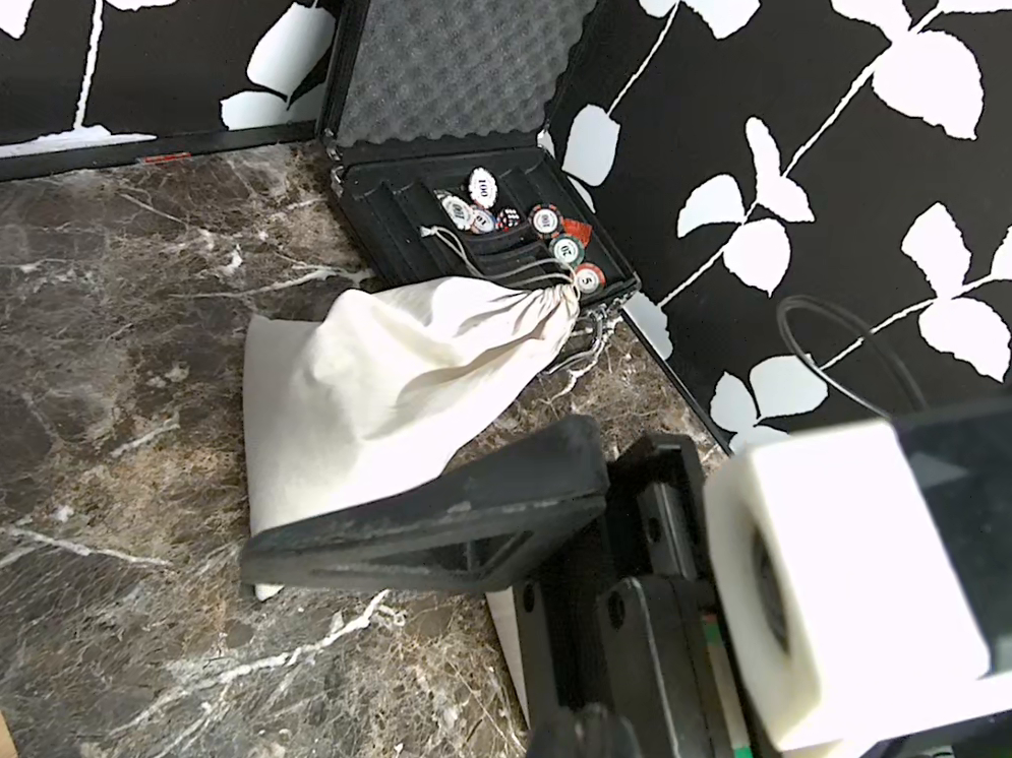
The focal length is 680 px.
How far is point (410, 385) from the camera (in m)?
0.474
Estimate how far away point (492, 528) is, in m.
0.150
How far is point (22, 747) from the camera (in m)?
0.335
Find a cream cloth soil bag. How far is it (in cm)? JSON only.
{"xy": [372, 390], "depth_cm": 44.8}
